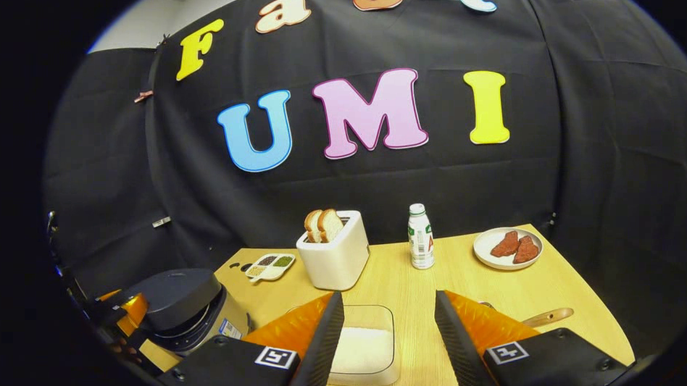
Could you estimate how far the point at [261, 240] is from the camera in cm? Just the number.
95.2
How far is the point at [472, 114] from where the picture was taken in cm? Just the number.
71.3
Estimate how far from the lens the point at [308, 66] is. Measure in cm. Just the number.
74.3
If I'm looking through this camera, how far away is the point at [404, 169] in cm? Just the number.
80.8
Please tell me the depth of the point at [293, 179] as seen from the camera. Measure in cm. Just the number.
86.7
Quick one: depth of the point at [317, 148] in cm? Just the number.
82.5
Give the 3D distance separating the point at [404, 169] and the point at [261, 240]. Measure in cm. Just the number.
68.2
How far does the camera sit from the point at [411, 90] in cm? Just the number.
72.4
